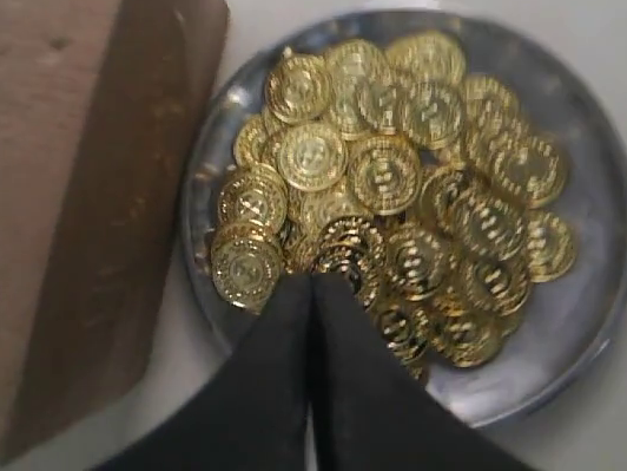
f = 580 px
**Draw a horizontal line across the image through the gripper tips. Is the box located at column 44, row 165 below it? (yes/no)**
no

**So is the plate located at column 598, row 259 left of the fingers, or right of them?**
right

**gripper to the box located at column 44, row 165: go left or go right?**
left

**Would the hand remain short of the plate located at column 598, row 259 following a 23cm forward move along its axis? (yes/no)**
no

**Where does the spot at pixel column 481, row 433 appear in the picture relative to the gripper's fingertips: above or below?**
below

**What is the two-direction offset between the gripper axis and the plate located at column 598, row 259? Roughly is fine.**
12cm to the right and 6cm down

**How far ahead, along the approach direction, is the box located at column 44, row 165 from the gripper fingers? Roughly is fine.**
7cm

